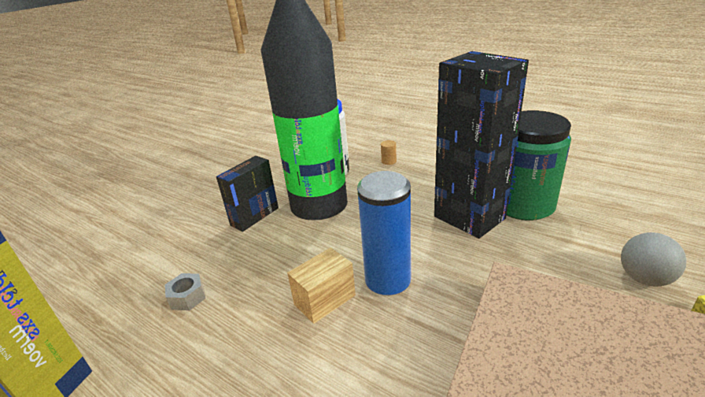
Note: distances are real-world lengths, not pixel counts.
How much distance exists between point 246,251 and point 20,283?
0.823 ft

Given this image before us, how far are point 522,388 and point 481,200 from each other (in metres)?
0.24

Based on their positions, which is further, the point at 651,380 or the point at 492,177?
the point at 492,177

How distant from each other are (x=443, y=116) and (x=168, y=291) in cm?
37.6

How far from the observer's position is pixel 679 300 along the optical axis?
431 mm

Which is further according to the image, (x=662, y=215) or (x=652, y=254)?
(x=662, y=215)

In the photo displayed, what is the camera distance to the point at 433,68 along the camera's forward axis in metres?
1.19

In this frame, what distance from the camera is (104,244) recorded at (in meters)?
0.59

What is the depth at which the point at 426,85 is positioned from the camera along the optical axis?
3.526ft

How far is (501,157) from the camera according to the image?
497 mm

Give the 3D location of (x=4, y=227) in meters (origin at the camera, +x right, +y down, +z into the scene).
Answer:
(-0.543, 0.045, 0.653)

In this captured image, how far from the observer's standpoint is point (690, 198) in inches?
22.71

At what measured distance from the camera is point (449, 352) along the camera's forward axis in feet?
1.31

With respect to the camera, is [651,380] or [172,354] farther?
[172,354]

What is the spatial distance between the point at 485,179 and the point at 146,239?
0.47m

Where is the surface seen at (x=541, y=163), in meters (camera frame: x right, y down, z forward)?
(0.231, -0.043, 0.511)

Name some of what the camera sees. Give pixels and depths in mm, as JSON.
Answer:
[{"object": "ball", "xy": [653, 259], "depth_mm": 421}, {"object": "cylinder", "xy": [389, 152], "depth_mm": 715}, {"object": "block", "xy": [322, 284], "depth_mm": 427}, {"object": "jar", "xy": [538, 165], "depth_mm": 512}]

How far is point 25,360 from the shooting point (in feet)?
1.15
